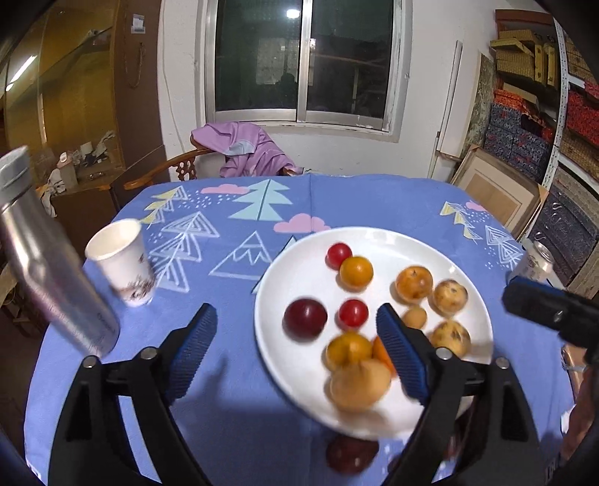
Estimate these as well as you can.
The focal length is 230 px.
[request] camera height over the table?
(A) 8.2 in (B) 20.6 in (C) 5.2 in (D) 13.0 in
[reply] A
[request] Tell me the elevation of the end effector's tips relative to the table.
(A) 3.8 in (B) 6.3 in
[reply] A
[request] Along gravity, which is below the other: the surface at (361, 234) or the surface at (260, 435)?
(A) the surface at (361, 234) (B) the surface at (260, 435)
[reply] B
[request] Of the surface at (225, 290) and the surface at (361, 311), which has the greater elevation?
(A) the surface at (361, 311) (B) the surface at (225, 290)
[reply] A
